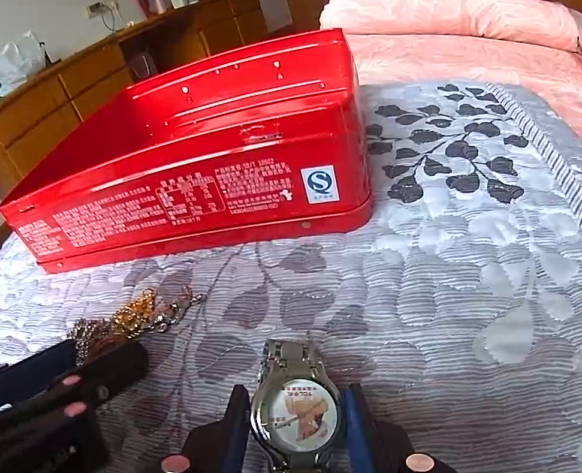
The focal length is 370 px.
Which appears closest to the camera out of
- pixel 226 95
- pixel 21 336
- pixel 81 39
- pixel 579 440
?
pixel 579 440

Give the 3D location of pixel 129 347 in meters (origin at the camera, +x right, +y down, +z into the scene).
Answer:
(-0.070, 0.046, 0.143)

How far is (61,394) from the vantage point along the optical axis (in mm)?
97

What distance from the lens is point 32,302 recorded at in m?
0.224

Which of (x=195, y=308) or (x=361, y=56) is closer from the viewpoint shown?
(x=195, y=308)

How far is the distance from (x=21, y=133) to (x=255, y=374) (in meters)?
1.616

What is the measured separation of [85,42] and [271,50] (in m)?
2.132

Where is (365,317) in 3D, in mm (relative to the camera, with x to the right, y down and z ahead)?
(31, 33, 147)

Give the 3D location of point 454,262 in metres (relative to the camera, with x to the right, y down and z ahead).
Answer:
(0.074, 0.010, 0.157)

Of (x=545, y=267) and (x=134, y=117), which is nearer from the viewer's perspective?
(x=545, y=267)

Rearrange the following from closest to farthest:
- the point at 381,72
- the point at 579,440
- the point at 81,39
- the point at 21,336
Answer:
the point at 579,440 → the point at 21,336 → the point at 381,72 → the point at 81,39

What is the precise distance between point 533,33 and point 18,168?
5.787 feet

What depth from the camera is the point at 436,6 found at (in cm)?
67.1

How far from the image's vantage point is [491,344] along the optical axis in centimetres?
12.1

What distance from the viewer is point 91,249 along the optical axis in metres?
0.217

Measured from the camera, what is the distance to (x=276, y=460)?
94 mm

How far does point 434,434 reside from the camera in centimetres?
10.2

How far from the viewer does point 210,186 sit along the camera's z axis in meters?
0.179

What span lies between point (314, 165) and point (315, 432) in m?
0.114

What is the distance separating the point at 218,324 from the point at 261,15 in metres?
2.959

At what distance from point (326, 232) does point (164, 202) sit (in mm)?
87

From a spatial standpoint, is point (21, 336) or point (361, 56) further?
point (361, 56)

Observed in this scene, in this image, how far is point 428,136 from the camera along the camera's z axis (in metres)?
0.250
